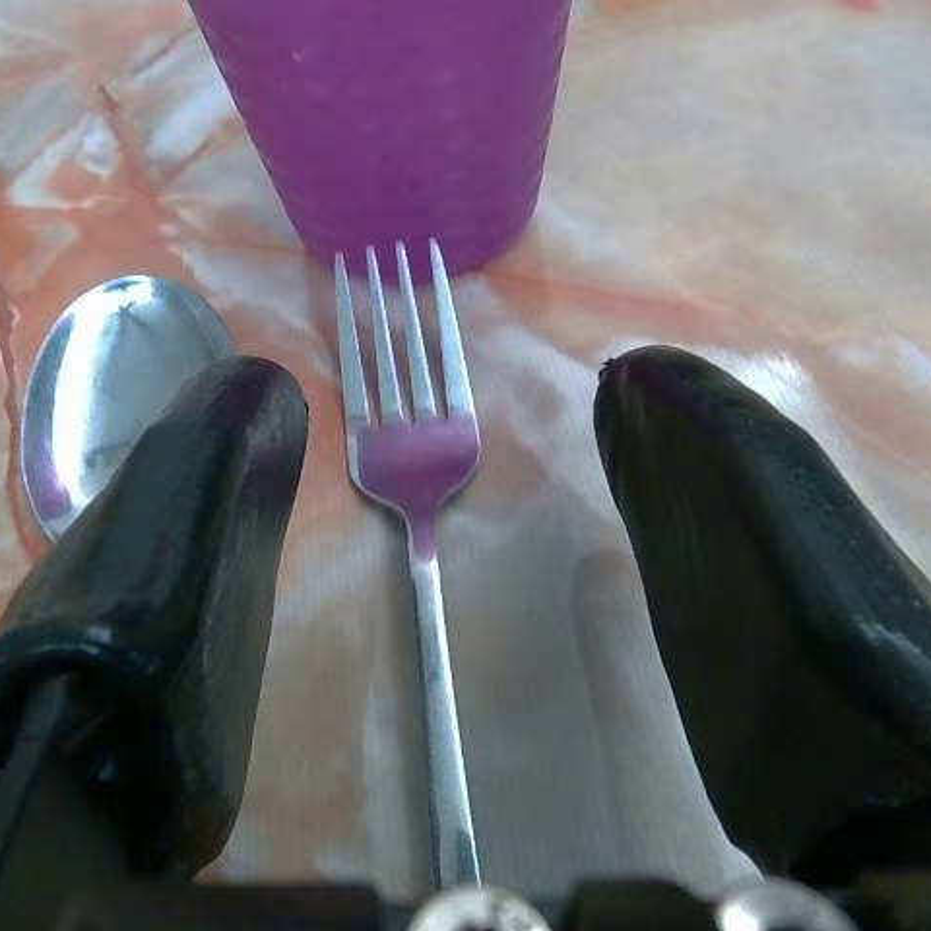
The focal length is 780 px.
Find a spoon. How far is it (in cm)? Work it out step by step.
Pixel: (111, 398)
Edge pixels: (20, 467), (188, 290)
Span in pixels = √((188 − 20)² + (467 − 290)²) = 244 px
Actual span ≈ 4.3 cm
Distance from the camera = focal length × actual span / span in pixels = 780 × 4.3 / 244 = 13.7 cm
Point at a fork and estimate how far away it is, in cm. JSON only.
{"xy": [412, 485], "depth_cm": 13.2}
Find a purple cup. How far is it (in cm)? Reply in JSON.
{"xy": [385, 121], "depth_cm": 13.0}
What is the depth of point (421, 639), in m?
0.117
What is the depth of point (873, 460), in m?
0.127
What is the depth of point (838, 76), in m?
0.195
